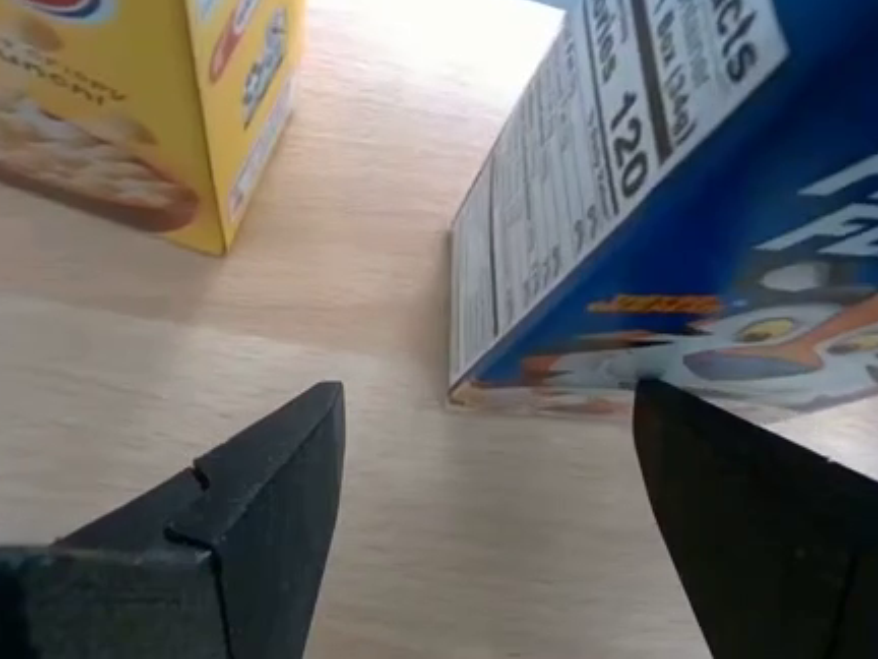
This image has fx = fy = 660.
Operator: Tell me how far the end effector's fingertips are from the yellow box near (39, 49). No need to be exact.
Robot: My estimate: 0.08 m.
